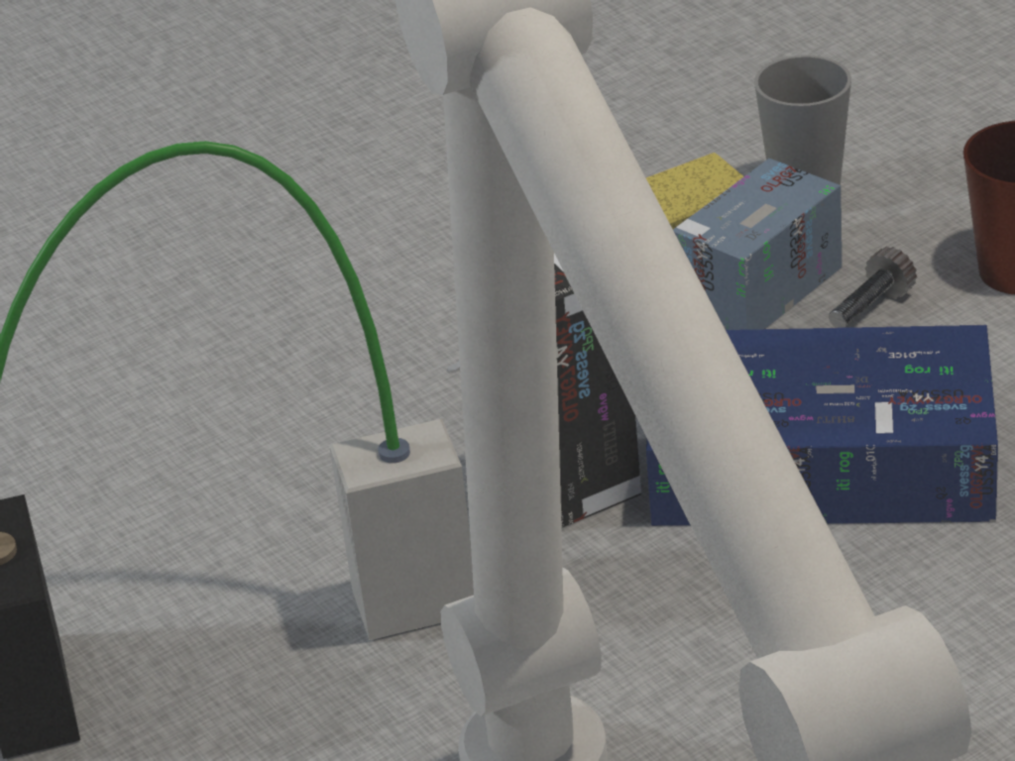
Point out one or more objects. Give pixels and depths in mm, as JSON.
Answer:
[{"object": "box", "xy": [764, 244], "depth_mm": 2068}, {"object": "bolt", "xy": [882, 280], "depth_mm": 2108}]

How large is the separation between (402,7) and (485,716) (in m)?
0.529

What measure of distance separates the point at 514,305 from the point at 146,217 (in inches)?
35.69

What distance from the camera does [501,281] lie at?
4.749 ft

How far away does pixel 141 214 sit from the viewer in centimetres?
231.3

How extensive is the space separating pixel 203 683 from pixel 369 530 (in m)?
0.157

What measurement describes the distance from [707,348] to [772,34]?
124.9 cm

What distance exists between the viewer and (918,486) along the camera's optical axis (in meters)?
1.899

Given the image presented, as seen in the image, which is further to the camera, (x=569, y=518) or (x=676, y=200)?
(x=676, y=200)

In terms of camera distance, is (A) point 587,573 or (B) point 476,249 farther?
(A) point 587,573

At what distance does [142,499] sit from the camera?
2.013 metres

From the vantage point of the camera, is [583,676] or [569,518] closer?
[583,676]

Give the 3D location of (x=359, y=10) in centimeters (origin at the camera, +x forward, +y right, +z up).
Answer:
(255.5, -13.6, 33.9)

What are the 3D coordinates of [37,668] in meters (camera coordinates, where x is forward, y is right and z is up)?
(1.772, -0.299, -0.183)

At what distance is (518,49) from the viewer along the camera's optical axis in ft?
4.317

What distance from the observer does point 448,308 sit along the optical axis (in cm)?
216.9

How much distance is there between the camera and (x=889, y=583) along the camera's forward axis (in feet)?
6.147

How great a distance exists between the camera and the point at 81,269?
2.257m
